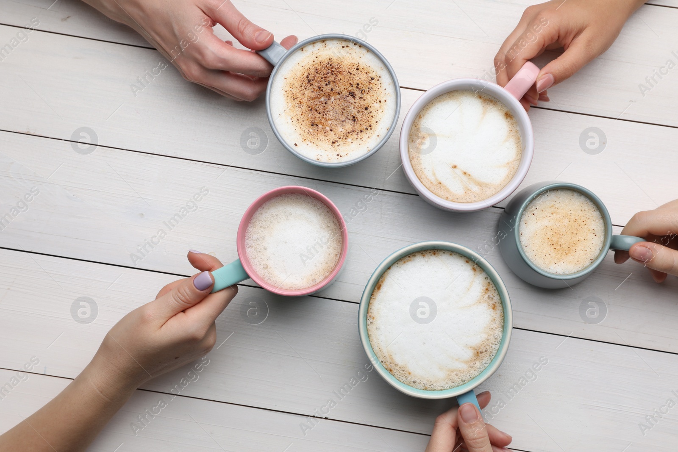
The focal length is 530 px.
How wide must the gripper open to fit around the blue ceramic cup at (453, 392)? (in centimetres) Digits only.
11.0
Would the small gray cup at (283, 54) make it through a 20 cm-wide passage?
Yes
Tell me if the pink ceramic cup at (244, 264) would slide into a 5 cm opening without touching the sides.
No
The pink rimmed white cup at (499, 95) — how wide is it in reality? (in centimetres) Digits only.
9.6
Could you work out the distance between the pink ceramic cup at (244, 264) and the pink rimmed white cup at (499, 95)? (in centimetres) Digits only.
22.6
